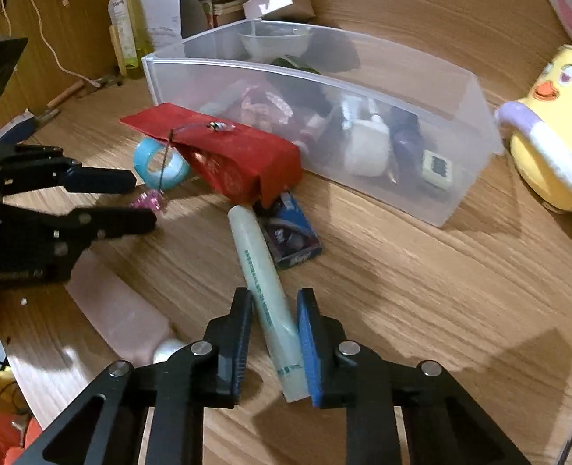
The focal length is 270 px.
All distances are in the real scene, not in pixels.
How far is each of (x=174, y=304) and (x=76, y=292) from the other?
65 mm

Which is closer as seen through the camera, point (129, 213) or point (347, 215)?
point (129, 213)

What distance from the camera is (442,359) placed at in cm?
11.3

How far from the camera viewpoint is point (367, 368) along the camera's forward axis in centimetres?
6.8

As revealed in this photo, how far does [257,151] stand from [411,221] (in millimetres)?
108

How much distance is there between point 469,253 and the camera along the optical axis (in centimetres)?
15.1

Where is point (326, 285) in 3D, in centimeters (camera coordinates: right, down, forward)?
(2.2, 2.8, 13.9)

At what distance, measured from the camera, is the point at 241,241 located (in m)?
0.14

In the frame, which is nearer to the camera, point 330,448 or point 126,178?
point 330,448

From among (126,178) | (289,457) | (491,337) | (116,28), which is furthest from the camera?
(116,28)

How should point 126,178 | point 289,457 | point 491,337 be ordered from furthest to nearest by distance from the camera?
1. point 126,178
2. point 491,337
3. point 289,457

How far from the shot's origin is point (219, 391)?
63mm

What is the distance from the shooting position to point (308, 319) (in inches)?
3.74

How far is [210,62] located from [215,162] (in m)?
0.07

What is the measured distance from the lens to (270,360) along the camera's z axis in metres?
0.12

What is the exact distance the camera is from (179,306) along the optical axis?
0.13 m

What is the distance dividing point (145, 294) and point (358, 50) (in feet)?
0.93

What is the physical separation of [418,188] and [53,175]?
23.7cm

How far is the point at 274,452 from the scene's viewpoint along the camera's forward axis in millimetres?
89

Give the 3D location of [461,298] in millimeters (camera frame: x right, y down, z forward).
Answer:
(104, 39, 133)

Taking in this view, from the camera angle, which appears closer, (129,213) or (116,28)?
(129,213)

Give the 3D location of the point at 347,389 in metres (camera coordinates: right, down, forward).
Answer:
(0.017, 0.043, 0.064)

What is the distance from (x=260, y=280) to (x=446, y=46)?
35.5 cm
